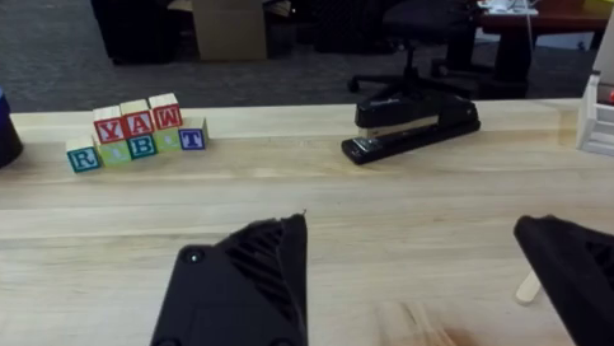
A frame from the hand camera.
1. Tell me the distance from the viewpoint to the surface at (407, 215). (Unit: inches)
17.9 in, roughly.
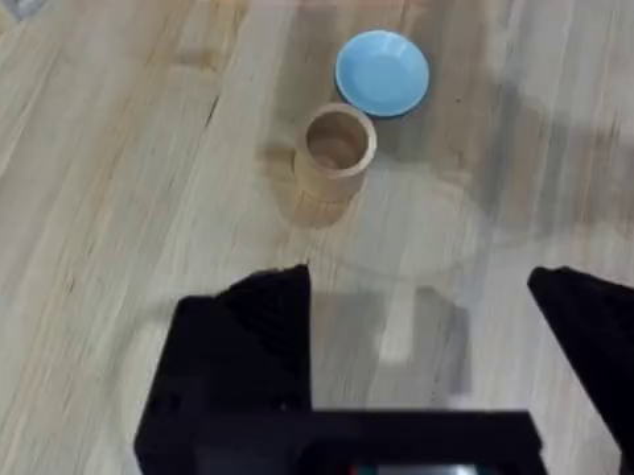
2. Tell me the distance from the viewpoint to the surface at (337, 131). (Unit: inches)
14.4 in, roughly.
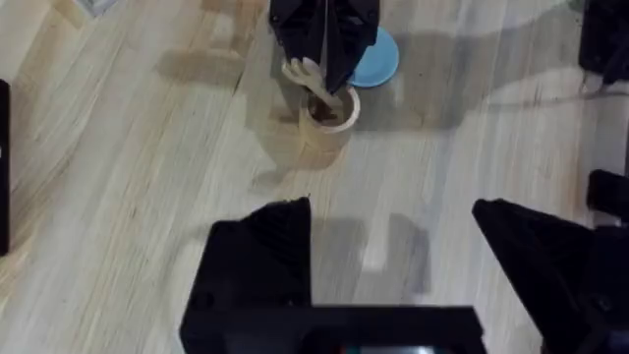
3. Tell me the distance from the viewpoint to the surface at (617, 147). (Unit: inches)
16.3 in, roughly.
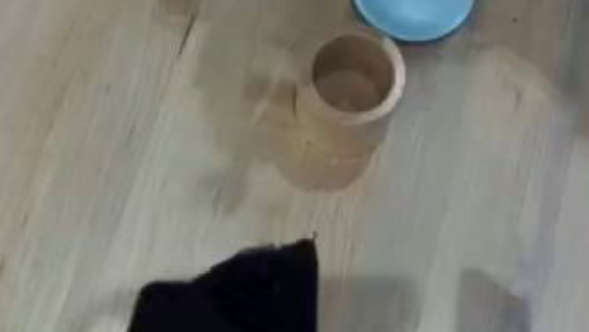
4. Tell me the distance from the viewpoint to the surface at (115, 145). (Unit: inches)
15.2 in, roughly.
